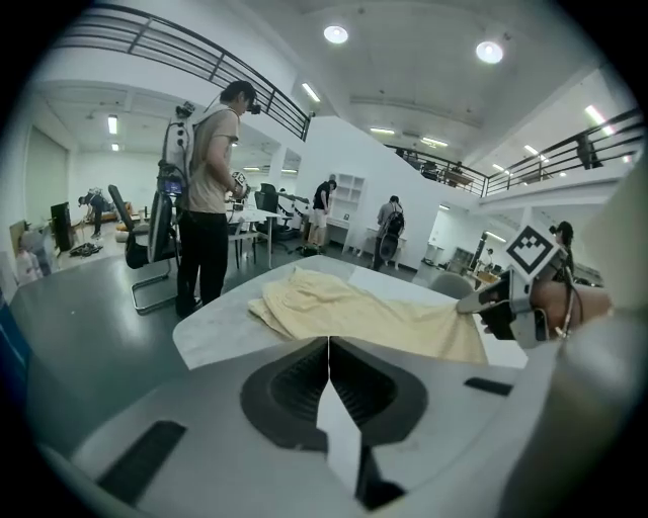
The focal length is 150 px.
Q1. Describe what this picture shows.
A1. A gripper is held near a table with a yellow cloth on it, in a large white room where several people are standing and working.

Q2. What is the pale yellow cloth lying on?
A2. The pale yellow cloth is lying on a white table.

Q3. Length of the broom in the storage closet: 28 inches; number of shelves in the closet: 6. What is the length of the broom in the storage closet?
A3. The broom in the storage closet is 28 inches long.

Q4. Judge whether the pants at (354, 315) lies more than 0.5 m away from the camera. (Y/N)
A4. N

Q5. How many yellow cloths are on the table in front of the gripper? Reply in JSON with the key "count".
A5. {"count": 1}

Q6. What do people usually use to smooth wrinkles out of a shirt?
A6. A clothes iron

